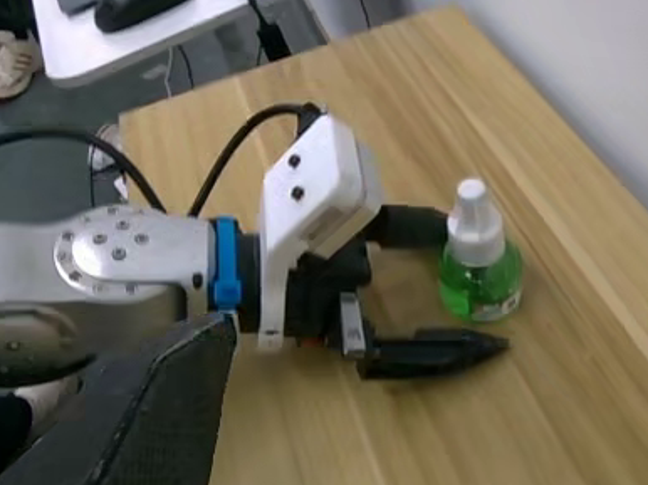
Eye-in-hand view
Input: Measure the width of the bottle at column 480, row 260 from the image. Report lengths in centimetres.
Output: about 4 centimetres
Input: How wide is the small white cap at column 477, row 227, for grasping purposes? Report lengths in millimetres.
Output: about 26 millimetres
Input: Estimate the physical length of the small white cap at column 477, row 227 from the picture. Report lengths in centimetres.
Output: about 4 centimetres
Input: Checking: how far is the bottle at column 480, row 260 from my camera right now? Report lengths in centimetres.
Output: about 32 centimetres
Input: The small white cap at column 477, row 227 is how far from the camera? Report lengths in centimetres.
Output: about 31 centimetres
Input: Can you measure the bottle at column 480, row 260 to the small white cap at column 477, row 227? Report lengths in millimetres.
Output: about 19 millimetres
